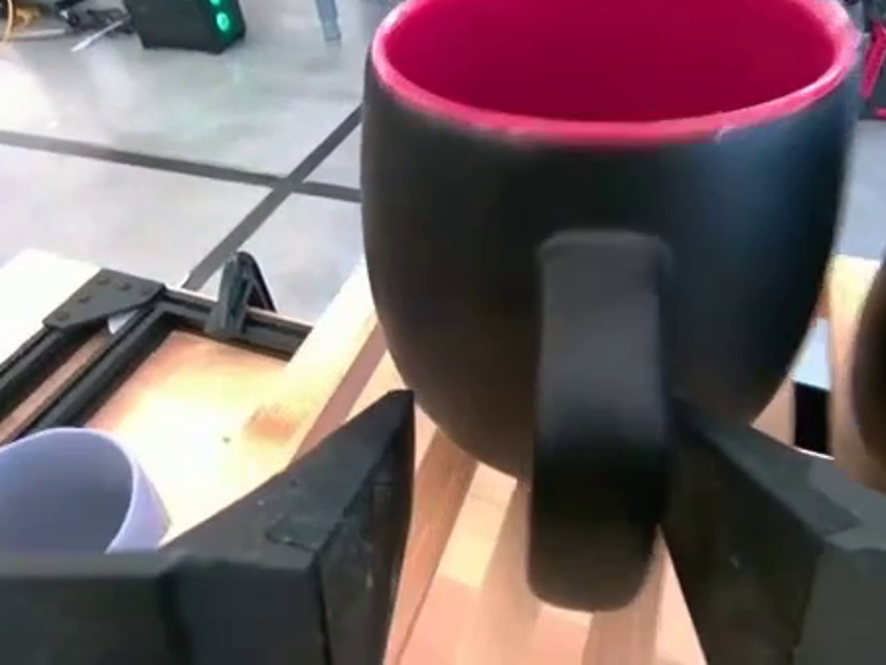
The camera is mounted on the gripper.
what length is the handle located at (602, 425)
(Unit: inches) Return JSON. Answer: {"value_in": 2.2}
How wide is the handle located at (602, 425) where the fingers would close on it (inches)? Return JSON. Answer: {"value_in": 0.7}
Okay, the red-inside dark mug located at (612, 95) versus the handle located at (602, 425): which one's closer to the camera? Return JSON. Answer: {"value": "handle"}
